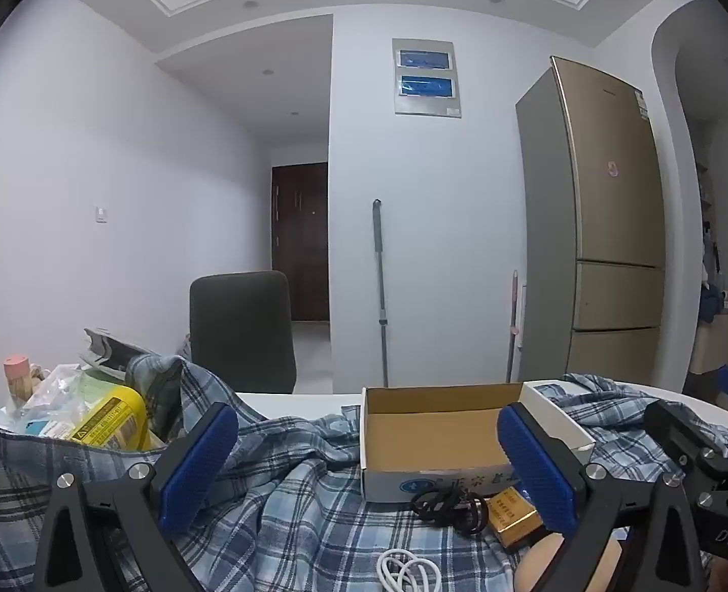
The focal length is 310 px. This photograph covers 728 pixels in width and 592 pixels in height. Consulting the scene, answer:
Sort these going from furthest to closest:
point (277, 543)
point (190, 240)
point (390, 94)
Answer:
point (190, 240) > point (390, 94) > point (277, 543)

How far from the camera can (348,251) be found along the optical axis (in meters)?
1.43

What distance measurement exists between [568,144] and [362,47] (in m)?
1.14

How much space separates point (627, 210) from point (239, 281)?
55.90 inches

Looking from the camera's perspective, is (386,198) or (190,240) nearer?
(386,198)

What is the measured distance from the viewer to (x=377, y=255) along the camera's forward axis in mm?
1411

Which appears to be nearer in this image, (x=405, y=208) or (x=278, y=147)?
(x=405, y=208)

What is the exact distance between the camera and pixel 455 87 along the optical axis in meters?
1.27

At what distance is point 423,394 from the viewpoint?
411 millimetres

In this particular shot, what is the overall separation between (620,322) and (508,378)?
524 mm

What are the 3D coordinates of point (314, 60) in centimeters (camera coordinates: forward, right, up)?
(185.0, -37.7, 179.7)

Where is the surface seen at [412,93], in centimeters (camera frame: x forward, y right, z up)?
(129.7, 23.5, 100.5)

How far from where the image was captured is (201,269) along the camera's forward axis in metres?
2.39

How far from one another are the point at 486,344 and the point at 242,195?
2906mm

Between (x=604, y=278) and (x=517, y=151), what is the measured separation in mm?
788

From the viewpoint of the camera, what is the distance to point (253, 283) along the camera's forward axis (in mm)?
980

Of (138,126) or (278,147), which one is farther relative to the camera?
(278,147)

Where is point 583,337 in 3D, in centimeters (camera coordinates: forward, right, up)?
(91.6, 79.0, -13.8)

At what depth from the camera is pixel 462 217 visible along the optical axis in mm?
1372

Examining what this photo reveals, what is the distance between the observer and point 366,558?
0.582 feet

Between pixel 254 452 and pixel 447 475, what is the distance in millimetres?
176

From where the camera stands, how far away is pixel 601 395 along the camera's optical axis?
348 mm

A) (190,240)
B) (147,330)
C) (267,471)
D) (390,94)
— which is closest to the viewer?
(267,471)
